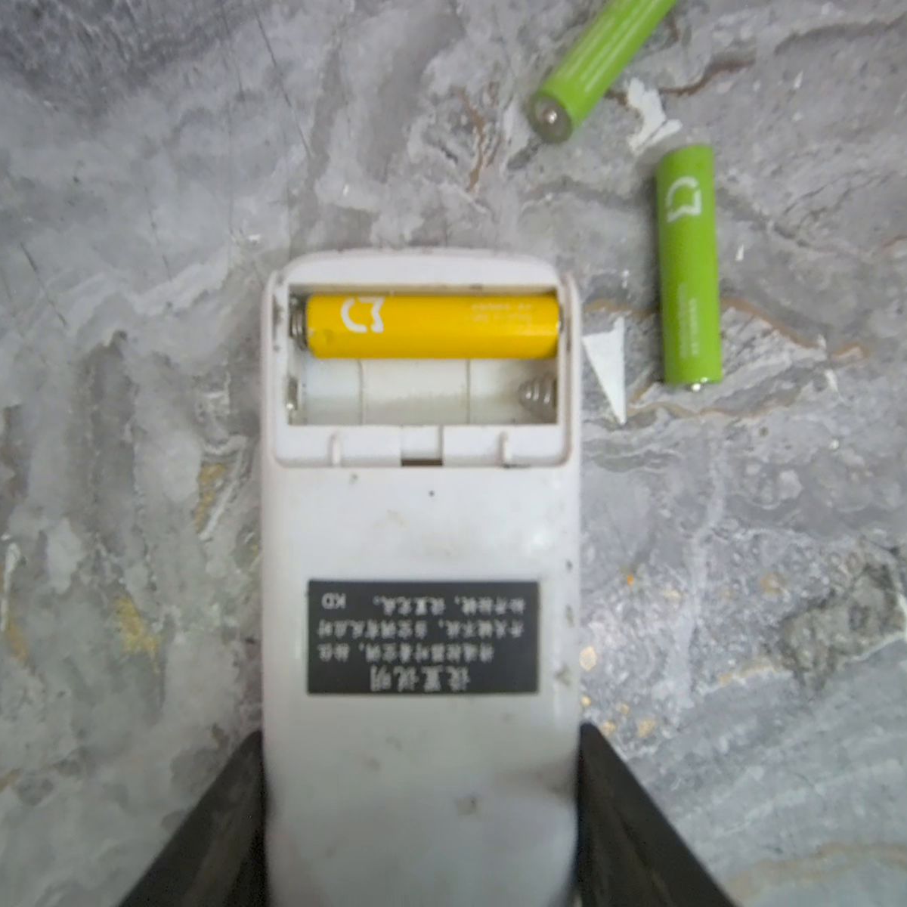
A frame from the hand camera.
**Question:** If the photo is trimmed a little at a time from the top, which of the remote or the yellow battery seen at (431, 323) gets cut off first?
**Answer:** the yellow battery

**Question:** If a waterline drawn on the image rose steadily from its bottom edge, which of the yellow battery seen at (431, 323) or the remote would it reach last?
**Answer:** the yellow battery

